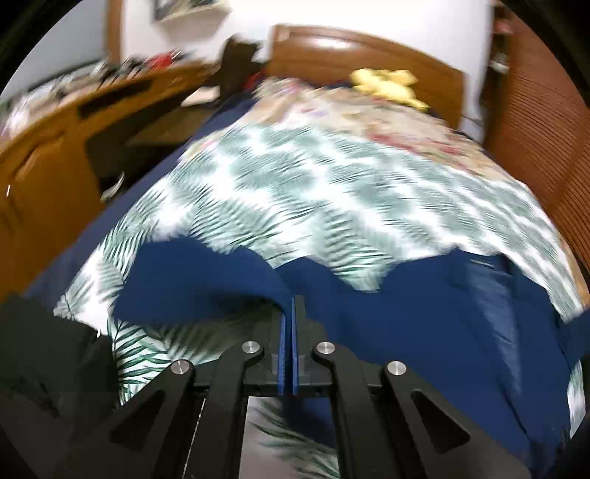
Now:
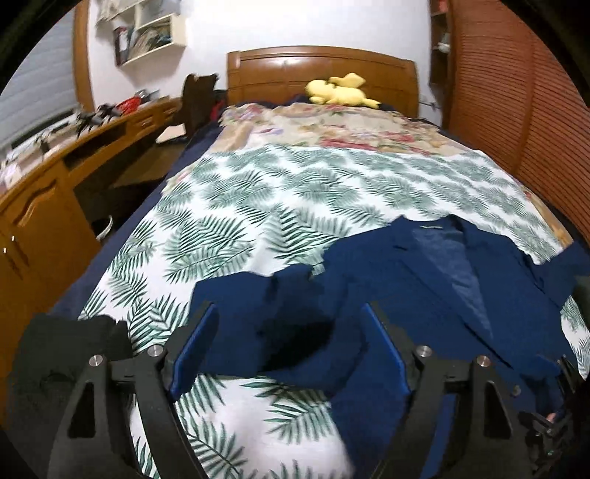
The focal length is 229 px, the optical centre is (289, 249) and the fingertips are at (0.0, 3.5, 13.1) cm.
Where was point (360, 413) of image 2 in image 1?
out of view
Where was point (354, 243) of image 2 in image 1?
[413, 272]
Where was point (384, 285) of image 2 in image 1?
[435, 330]
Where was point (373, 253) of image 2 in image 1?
[431, 289]
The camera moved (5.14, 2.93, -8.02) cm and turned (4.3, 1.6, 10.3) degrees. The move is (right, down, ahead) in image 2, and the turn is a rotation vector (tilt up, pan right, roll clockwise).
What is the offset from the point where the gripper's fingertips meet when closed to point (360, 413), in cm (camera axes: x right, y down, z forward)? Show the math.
In image 1: out of view, so can't triangulate
Depth by eye ≈ 15.7 cm
Right of the camera ≈ 6.3 cm
Down from the camera ≈ 14.6 cm
From the fingertips = (right, down, depth) − fingertips = (6.3, 14.6, 15.7) − (0.0, 3.5, 13.1) = (6.3, 11.1, 2.6) cm
Would the fingertips close on that exact spot? no
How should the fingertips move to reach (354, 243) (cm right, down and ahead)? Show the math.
In image 1: (413, 272)
Lens distortion: too large to triangulate
Depth by eye ≈ 33.5 cm
Right of the camera ≈ 9.7 cm
Down from the camera ≈ -0.8 cm
From the fingertips = (right, down, depth) − fingertips = (9.7, -0.8, 33.5) − (0.0, 3.5, 13.1) = (9.7, -4.3, 20.4) cm
Would the fingertips close on that exact spot? no
